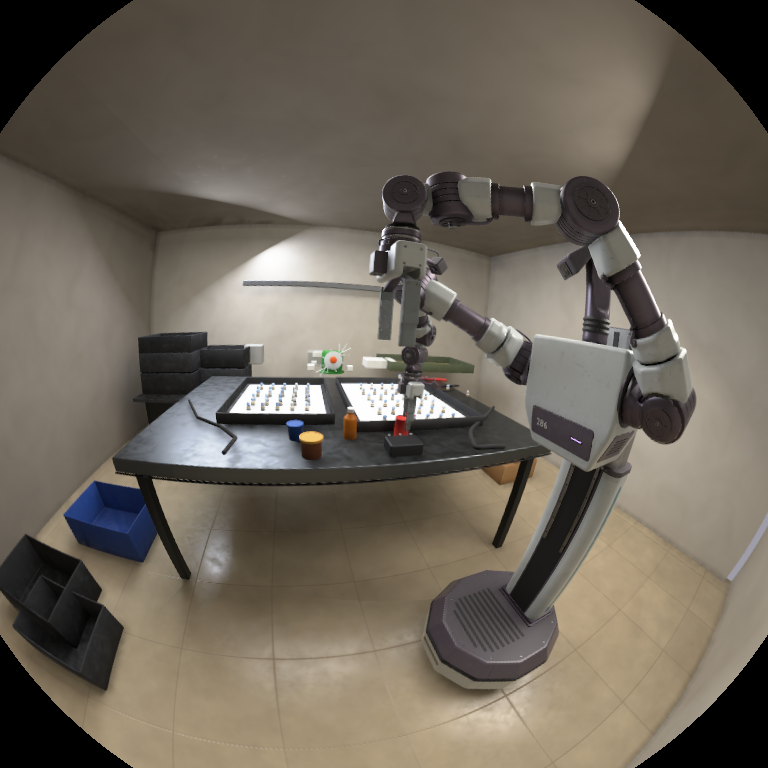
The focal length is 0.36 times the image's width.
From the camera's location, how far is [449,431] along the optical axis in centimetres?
124.9

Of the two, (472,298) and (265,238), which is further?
(472,298)

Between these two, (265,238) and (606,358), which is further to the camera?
(265,238)

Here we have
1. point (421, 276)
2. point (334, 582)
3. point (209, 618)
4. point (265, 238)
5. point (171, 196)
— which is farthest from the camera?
point (265, 238)

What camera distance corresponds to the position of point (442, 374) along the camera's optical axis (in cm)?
349.6

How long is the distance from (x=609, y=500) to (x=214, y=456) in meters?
1.218

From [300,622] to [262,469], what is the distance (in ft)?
2.421

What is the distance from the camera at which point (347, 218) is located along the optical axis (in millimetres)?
2410

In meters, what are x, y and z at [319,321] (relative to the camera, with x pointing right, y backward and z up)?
(-0.708, -2.926, 0.686)

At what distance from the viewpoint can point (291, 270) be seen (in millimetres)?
2700

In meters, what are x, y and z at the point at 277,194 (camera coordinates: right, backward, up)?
(-0.867, -1.766, 1.542)

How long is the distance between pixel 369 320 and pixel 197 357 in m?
1.864

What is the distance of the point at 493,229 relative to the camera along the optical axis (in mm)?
2259

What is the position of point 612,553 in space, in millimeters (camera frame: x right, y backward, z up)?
(1471, -1102, -1091)

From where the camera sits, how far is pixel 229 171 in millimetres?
1271

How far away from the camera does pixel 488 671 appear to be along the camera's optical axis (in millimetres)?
491

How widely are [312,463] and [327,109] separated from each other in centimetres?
153.3

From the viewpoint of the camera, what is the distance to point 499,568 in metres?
1.181

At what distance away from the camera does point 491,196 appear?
0.326 metres

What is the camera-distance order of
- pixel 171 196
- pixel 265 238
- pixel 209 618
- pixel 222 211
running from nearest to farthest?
pixel 209 618 → pixel 171 196 → pixel 222 211 → pixel 265 238

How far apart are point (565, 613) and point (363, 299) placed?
126.45 inches

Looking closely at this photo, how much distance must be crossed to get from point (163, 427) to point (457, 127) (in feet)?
6.407

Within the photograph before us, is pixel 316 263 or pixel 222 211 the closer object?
pixel 222 211
